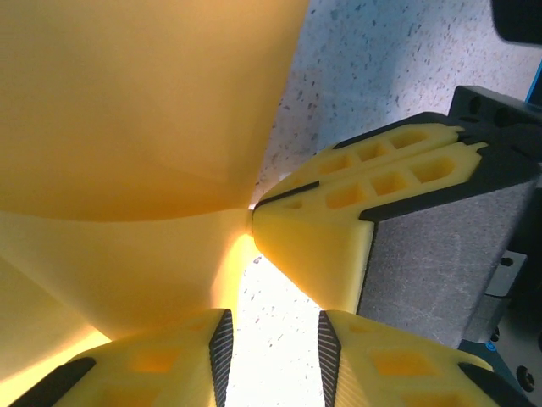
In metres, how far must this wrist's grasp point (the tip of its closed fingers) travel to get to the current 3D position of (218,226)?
0.04

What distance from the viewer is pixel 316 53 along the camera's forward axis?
0.376 feet

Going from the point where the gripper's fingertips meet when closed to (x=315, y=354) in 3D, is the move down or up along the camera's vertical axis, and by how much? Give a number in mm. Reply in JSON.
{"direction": "down", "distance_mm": 66}

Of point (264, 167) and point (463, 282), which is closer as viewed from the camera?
point (463, 282)

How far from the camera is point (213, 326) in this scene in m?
0.08

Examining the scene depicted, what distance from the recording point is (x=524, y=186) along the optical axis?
0.07 metres

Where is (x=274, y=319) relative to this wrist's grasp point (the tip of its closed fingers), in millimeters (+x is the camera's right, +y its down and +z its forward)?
(1, 23, 69)

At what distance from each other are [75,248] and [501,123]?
13.0 centimetres

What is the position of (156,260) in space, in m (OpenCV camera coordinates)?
(-0.032, 0.016, 0.093)

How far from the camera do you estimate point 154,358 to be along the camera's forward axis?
2.67 inches

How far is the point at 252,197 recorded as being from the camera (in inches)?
4.63

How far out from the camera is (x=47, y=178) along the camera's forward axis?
0.226 feet

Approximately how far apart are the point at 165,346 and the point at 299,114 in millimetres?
87

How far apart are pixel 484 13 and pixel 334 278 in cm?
23.2

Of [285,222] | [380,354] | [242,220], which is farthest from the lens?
[242,220]

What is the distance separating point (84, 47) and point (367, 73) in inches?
4.46

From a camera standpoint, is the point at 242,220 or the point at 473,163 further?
the point at 242,220

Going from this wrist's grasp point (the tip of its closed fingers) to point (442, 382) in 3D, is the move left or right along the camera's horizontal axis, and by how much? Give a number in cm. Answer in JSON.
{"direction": "right", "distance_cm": 2.9}

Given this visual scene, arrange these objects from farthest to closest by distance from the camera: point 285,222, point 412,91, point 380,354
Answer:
1. point 412,91
2. point 285,222
3. point 380,354

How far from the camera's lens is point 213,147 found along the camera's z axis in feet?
0.32

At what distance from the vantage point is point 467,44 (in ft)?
0.71

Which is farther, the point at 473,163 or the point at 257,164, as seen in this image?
the point at 257,164

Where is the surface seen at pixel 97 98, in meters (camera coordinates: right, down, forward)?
(-0.037, -0.022, 0.071)

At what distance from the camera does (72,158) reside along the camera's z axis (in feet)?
0.23

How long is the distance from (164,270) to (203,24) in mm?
67

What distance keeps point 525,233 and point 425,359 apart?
5.2 centimetres

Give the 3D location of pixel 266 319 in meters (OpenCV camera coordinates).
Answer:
(-0.002, 0.055, 0.156)
